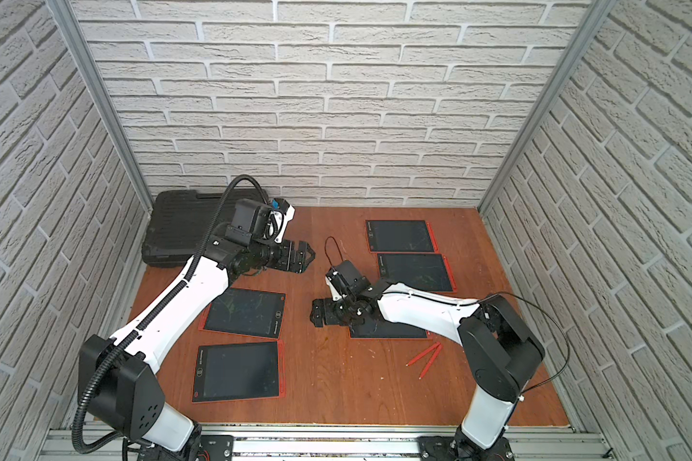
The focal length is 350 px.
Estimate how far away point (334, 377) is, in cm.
86.8
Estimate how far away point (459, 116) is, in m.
1.005
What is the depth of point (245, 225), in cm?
61.3
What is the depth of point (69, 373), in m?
0.846
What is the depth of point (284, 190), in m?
1.224
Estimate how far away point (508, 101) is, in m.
0.966
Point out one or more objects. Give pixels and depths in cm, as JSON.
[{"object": "red tablet", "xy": [383, 234], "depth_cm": 115.8}, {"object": "red tablet with green scribbles", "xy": [434, 270], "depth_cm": 107.2}, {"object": "red tablet", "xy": [261, 314], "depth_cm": 96.7}, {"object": "red tablet", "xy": [233, 371], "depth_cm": 135.8}, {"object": "aluminium front rail", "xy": [261, 454], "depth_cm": 77.0}, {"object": "black plastic tool case", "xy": [179, 222], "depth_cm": 108.7}]
